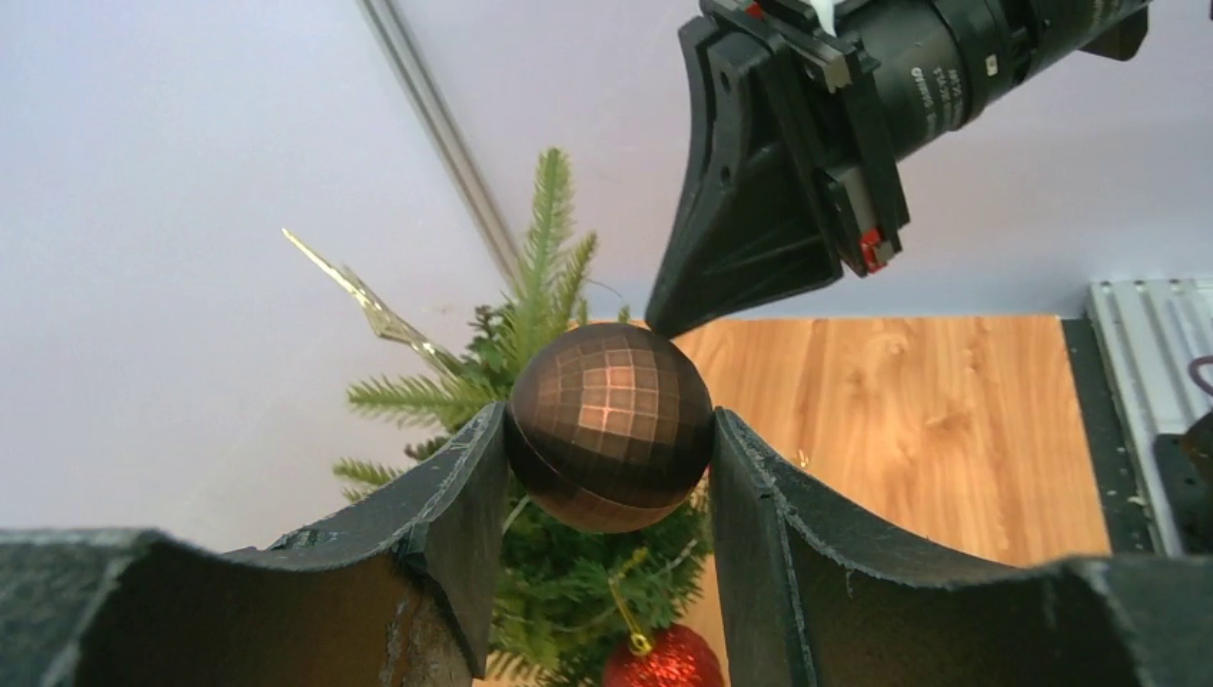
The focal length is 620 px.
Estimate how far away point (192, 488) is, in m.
0.527
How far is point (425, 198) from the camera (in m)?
0.782
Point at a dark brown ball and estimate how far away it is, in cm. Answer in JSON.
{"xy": [608, 437], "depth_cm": 12.1}
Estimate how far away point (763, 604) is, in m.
0.090
